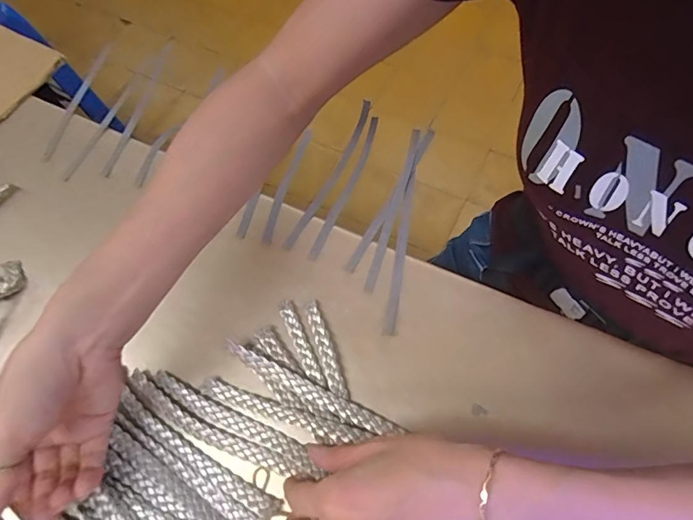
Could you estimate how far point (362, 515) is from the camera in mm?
247

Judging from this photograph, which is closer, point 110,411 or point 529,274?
point 110,411

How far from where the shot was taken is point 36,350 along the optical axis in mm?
261

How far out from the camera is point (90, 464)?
30.3cm

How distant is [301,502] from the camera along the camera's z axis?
277 mm

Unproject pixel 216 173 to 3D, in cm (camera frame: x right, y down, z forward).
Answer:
(-8.8, -5.9, 31.2)

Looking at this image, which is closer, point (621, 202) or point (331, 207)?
point (621, 202)

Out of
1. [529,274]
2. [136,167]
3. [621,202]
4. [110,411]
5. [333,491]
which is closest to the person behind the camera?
[621,202]

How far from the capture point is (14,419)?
0.255 meters

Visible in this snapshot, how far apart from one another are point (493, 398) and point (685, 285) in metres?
0.162

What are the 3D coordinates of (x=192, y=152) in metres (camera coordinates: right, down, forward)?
(-0.104, -0.073, 0.312)

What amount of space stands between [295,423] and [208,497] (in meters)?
0.079

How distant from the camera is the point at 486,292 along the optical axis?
38.2 cm

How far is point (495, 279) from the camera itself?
42.9 centimetres

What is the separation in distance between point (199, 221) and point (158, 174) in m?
0.041

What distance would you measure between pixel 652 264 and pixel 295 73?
0.259 m

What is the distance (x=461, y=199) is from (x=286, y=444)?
99.5cm

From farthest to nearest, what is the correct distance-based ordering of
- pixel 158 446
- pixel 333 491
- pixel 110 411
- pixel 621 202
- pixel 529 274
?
pixel 529 274
pixel 158 446
pixel 110 411
pixel 333 491
pixel 621 202

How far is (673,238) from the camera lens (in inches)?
8.58

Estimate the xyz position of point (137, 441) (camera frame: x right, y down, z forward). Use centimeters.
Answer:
(-15.5, 13.6, 34.4)

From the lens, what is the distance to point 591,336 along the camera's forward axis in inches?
14.36

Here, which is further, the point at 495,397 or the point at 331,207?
the point at 331,207

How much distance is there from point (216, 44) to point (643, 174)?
5.663 ft
